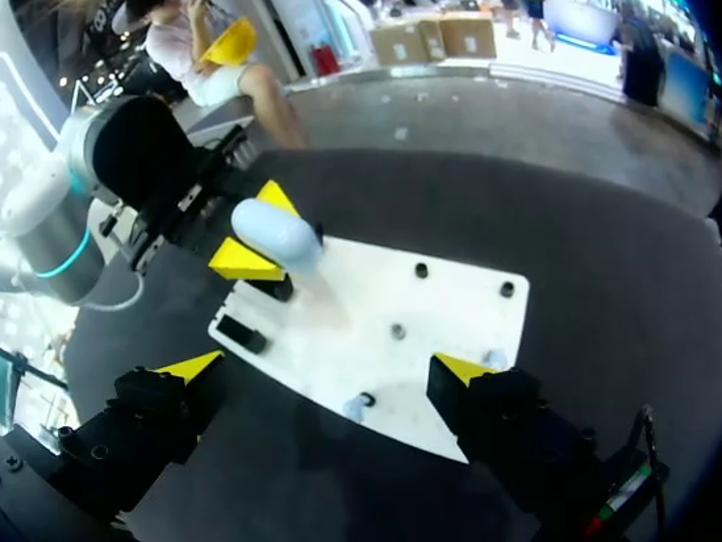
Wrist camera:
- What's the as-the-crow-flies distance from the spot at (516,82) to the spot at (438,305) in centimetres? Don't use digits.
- Two hundred seventy-four centimetres
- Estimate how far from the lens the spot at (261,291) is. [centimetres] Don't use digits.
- Twenty-nine centimetres
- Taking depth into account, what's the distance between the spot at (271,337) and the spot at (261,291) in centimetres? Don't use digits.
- Six centimetres
